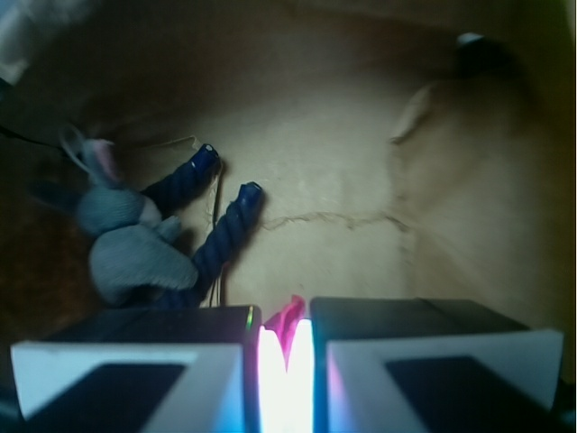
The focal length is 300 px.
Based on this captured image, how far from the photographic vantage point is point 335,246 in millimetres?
158

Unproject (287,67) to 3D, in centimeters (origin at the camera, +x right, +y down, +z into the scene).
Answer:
(0.7, -8.2, 15.6)

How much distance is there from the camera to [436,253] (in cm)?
14.7

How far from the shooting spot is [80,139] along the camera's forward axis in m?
0.152

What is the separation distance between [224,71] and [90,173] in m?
0.086

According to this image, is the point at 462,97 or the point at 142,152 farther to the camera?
the point at 142,152

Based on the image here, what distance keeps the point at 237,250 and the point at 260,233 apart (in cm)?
1.6

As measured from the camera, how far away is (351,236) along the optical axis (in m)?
0.157

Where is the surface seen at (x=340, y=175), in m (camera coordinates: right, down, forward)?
(0.036, -0.025, 0.160)

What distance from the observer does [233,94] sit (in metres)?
0.166

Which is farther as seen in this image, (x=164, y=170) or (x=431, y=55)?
(x=164, y=170)

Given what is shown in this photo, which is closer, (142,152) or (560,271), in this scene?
(560,271)

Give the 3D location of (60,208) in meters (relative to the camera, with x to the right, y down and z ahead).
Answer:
(-0.103, -0.006, 0.139)

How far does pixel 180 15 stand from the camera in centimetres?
12.1

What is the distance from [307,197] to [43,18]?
0.132 meters

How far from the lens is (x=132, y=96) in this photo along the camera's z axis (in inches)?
6.23

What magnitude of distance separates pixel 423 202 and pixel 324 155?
5.7cm

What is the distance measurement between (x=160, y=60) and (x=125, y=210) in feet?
0.247

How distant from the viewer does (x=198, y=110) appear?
6.73 inches

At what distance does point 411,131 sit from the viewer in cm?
15.1
